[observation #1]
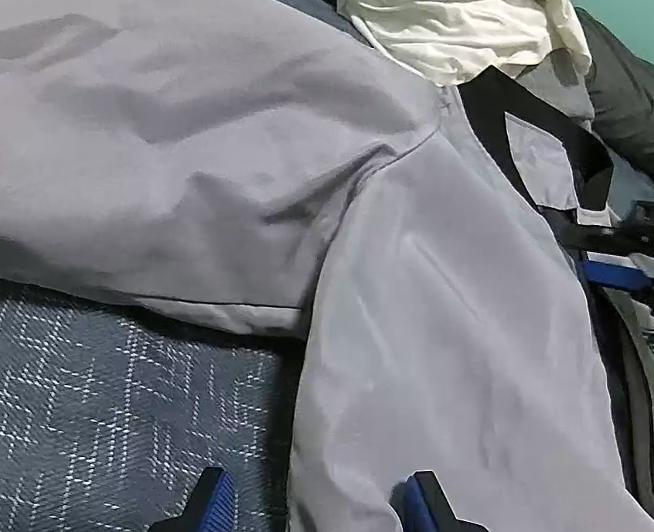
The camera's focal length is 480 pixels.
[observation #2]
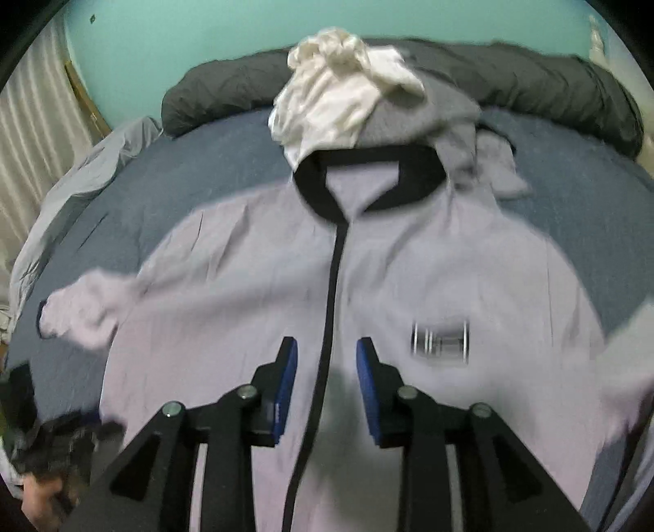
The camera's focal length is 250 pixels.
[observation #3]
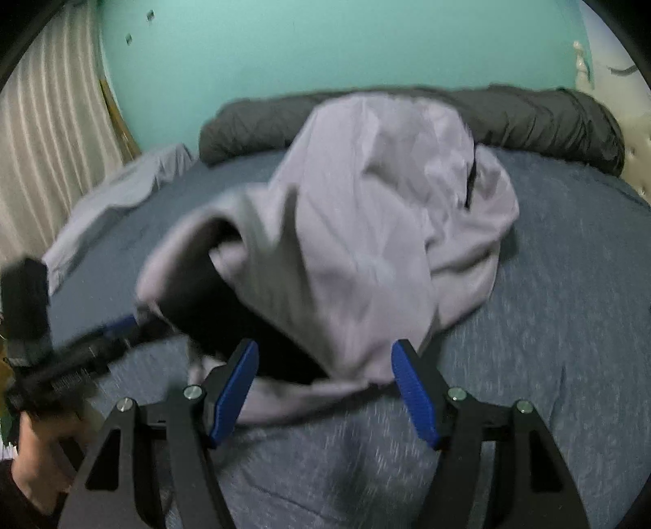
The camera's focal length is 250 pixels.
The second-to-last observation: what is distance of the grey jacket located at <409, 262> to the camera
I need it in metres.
0.208
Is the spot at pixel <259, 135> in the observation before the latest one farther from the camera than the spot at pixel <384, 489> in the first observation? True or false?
True.
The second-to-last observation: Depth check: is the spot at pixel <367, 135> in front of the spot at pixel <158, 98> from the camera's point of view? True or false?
True.
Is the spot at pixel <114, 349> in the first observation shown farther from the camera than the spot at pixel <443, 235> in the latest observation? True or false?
False.
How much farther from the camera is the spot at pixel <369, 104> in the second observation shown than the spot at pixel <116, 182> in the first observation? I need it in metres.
0.142
